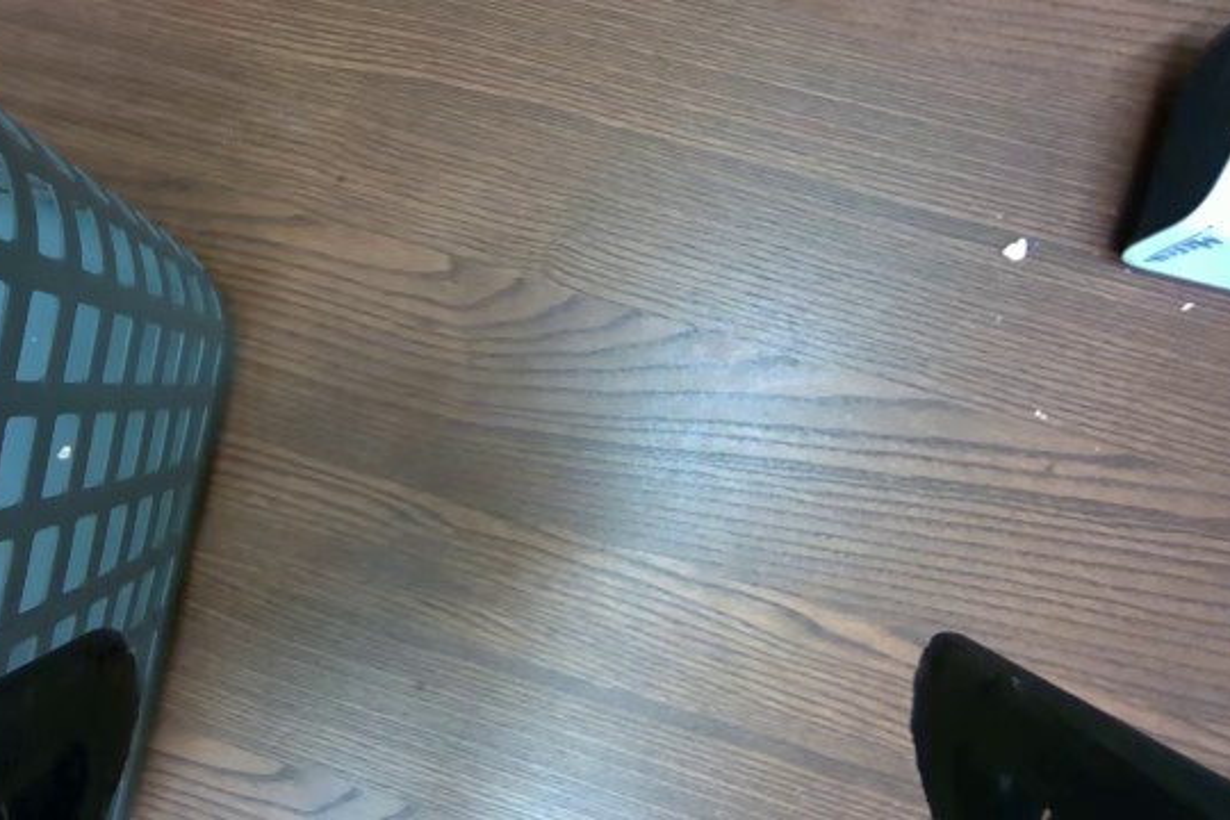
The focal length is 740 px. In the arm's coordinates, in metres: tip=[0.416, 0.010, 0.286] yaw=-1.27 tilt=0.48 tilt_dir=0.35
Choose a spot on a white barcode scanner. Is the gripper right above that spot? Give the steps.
White barcode scanner: pixel (1187, 228)
Where the gripper would land: (525, 488)
Offset right in the picture ≈ 0.294 m
Offset up in the picture ≈ 0.124 m
Picture right, in the arm's axes = (cos(yaw), sin(yaw)) = (cos(-1.27), sin(-1.27)) = (0.296, -0.955)
Picture up, in the arm's axes = (-sin(yaw), cos(yaw)) = (0.955, 0.296)
Move = offset right × picture right + offset up × picture up = 0.294 × (0.296, -0.955) + 0.124 × (0.955, 0.296) = (0.205, -0.244) m
New position = tip + move = (0.416, 0.010) + (0.205, -0.244) = (0.621, -0.234) m
Distance to move = √(0.205² + (-0.244)²) = 0.319 m
Lined up (within 0.02 m)? 0.319 ≥ 0.02, so no
